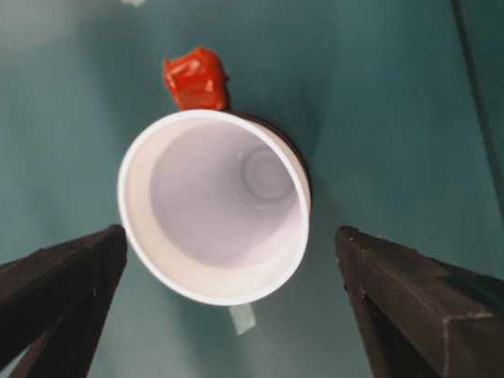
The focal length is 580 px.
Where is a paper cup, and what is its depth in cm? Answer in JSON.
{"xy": [214, 203], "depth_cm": 28.5}
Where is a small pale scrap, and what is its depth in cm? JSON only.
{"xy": [242, 319], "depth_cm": 33.4}
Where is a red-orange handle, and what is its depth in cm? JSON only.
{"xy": [195, 78], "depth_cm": 23.8}
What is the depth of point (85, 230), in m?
0.33
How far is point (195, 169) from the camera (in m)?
0.27
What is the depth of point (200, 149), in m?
0.27
